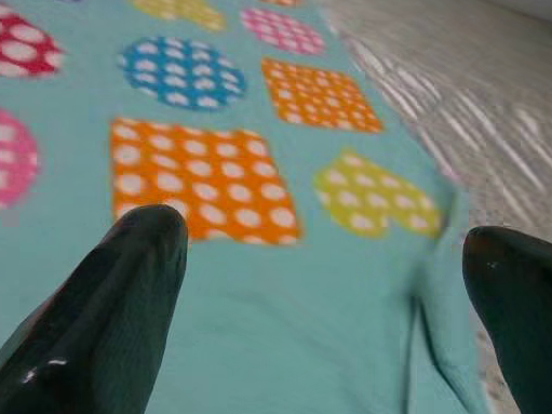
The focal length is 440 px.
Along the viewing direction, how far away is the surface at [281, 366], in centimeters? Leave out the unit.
24.9
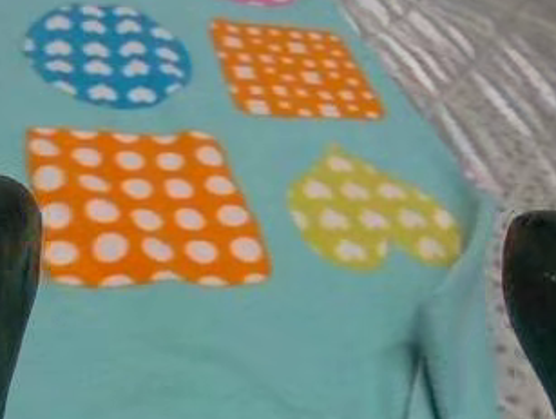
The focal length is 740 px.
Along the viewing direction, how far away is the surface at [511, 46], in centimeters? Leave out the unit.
81.2
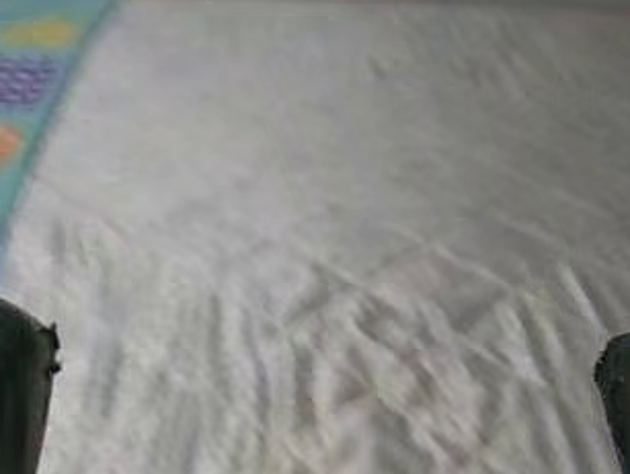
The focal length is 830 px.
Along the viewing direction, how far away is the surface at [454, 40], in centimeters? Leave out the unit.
126.0
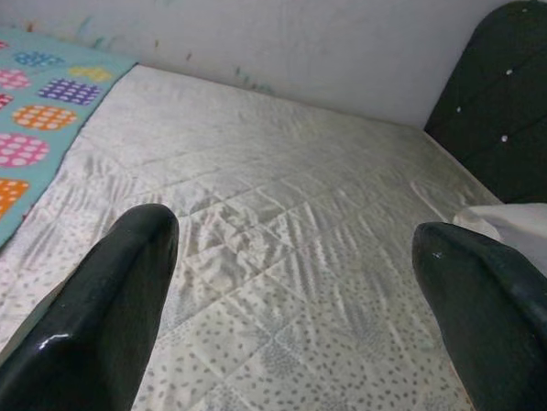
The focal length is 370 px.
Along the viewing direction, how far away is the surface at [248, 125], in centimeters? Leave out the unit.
115.2
